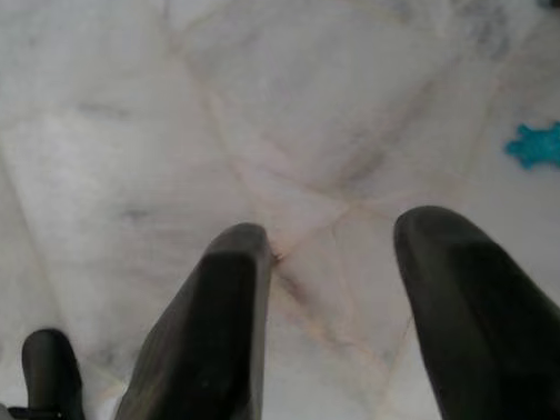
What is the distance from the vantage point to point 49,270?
0.624m

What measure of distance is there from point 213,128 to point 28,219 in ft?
0.970

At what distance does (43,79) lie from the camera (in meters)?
0.647

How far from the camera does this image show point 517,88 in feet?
2.162

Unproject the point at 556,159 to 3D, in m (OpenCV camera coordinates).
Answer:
(0.390, -0.071, 0.650)

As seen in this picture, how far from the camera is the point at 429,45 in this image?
663 millimetres

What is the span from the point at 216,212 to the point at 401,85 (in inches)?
12.69

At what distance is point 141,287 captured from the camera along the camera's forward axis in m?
0.626

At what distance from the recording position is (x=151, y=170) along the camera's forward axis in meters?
0.637

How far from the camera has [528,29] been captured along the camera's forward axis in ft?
2.204

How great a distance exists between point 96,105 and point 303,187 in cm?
32.3

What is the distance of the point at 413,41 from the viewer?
0.663m

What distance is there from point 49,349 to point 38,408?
0.259 ft

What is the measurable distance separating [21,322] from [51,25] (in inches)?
17.10

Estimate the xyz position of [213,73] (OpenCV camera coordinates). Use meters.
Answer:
(-0.096, -0.197, 0.652)

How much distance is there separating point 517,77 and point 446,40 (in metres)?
0.114

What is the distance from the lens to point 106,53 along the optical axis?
65.3 cm

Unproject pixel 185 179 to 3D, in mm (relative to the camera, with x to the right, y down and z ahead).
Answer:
(-135, -43, 637)
